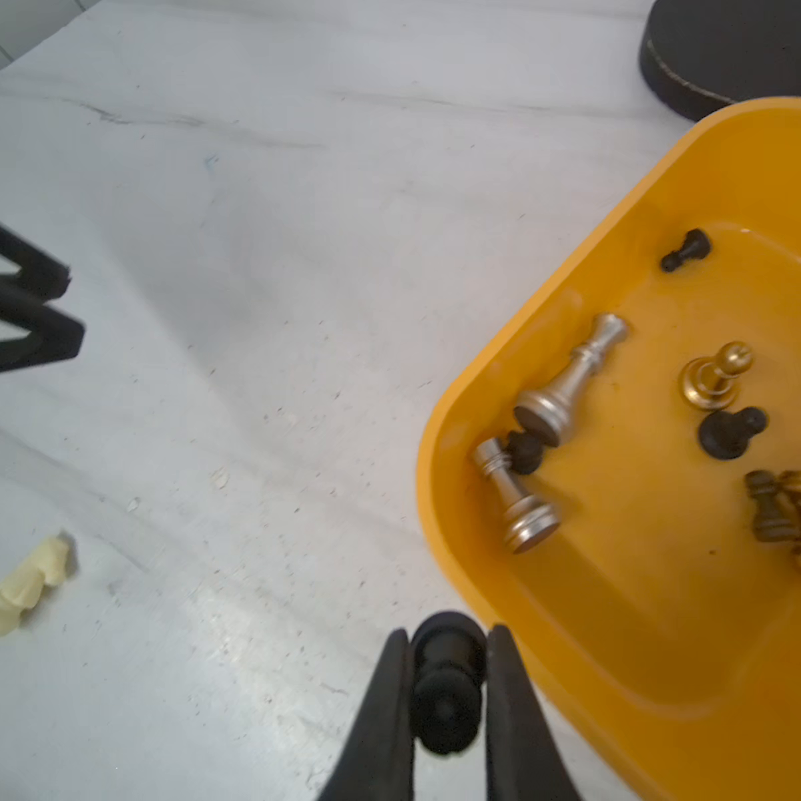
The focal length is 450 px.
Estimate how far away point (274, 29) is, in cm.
36.0
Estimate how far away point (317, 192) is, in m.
0.30
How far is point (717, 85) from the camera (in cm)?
25.9
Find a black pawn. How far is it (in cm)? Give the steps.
Pixel: (725, 432)
Endpoints: (698, 438), (763, 430)
Span in the image = sqrt((763 - 698)^2 + (438 - 430)^2) = 65 px
Actual span ≈ 2.7 cm
Depth = focal length * actual span / span in the image = 450 * 2.7 / 65 = 18.7 cm
